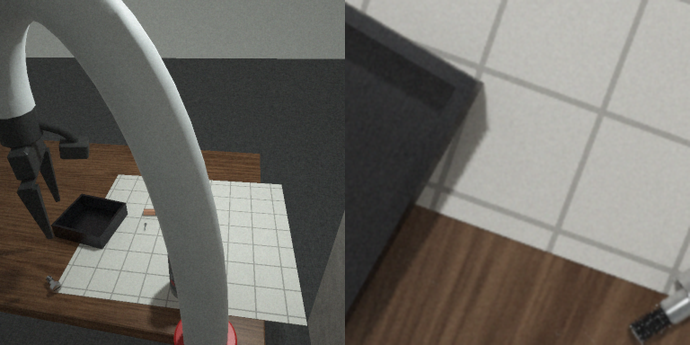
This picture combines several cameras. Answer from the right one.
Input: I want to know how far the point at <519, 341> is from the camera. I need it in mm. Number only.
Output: 237
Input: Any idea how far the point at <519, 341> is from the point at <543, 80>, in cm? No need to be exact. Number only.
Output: 10
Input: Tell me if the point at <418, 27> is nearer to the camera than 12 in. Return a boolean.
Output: true
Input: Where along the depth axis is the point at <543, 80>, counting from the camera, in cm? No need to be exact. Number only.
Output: 22
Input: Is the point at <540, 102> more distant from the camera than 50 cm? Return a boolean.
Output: false
